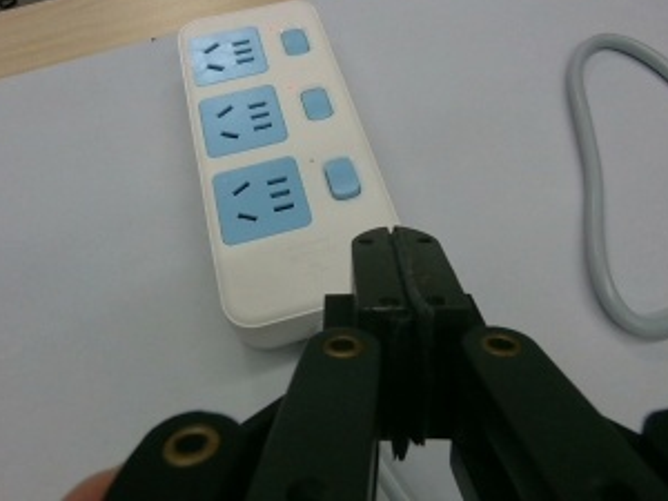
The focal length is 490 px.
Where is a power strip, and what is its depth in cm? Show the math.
Location: (295, 190)
Opposite edges: (203, 190), (371, 156)
Size in pixels = sqrt((371 - 203)^2 + (190 - 156)^2) = 171 px
Actual size ≈ 6.8 cm
Distance = focal length * actual size / size in pixels = 490 * 6.8 / 171 = 19.5 cm
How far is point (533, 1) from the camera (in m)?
0.284
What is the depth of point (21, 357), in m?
0.189
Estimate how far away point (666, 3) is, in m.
0.281
